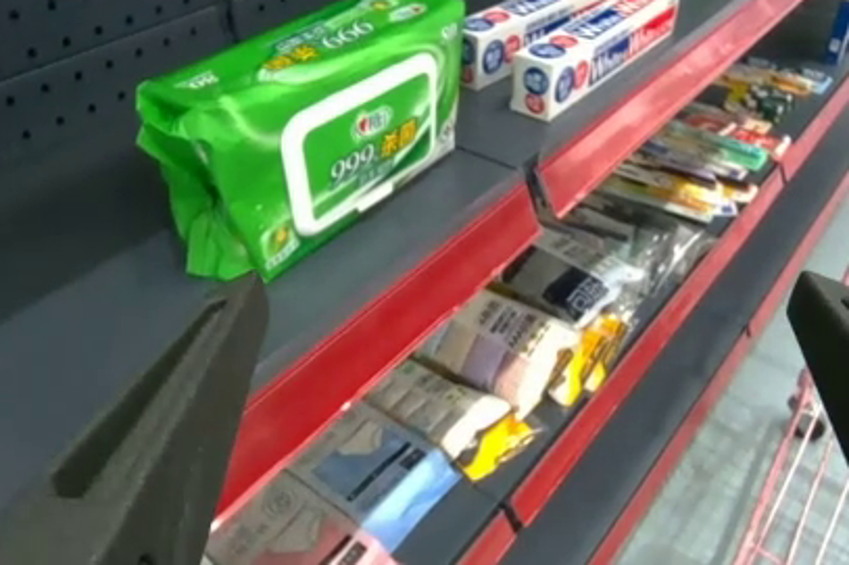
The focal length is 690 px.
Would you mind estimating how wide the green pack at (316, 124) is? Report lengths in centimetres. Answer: 11.0 centimetres
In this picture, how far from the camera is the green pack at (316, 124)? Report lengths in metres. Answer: 0.342 metres
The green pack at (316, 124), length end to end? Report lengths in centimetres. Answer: 18.4 centimetres
